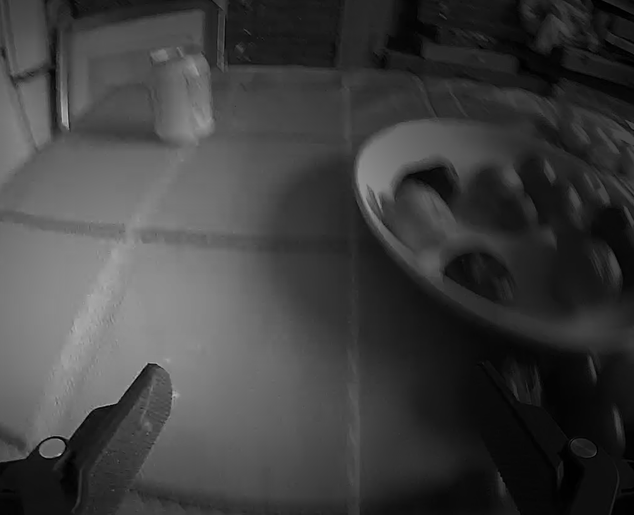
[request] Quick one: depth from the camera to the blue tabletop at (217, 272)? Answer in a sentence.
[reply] Judging by eye, the blue tabletop at (217, 272) is 23.9 cm from the camera.
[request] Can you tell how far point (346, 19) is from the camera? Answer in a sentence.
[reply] Relative to the camera, point (346, 19) sits at a depth of 114.3 cm.
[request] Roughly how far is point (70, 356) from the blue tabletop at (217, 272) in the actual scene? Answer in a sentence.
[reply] The distance separating point (70, 356) and the blue tabletop at (217, 272) is roughly 10.6 cm.
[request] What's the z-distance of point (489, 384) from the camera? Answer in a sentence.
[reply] From the viewpoint of this photo, point (489, 384) is 9.5 cm away.
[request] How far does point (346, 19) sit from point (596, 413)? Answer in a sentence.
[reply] The segment joining point (596, 413) and point (346, 19) has a length of 134.1 cm.
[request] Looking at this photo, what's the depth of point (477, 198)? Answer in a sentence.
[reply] Looking through the camera, point (477, 198) is about 28.0 cm away.
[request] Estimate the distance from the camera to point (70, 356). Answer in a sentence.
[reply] The estimated depth of point (70, 356) from the camera is 18.3 cm.
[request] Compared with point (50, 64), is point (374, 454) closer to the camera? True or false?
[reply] True.
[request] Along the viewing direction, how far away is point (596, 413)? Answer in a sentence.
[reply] The range from the camera to point (596, 413) is 13.1 cm.
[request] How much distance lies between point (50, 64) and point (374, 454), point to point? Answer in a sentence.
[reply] The distance from point (50, 64) to point (374, 454) is 161.7 cm.
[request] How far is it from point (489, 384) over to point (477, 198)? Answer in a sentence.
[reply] Going straight from point (489, 384) to point (477, 198) covers 21.6 cm.
